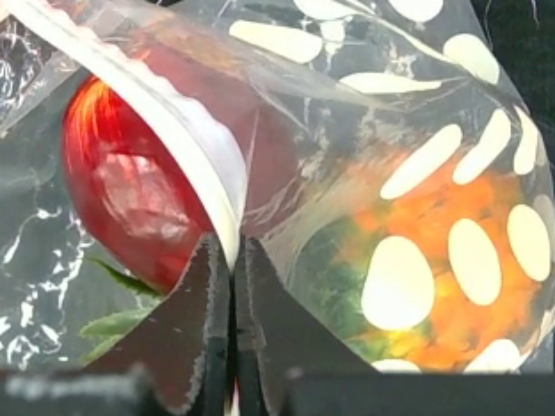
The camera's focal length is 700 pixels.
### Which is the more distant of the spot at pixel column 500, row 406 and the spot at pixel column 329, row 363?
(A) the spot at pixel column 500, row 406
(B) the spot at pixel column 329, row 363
B

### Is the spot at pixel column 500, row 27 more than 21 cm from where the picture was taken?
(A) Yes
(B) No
A

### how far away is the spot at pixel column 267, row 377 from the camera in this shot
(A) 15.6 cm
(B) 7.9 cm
B

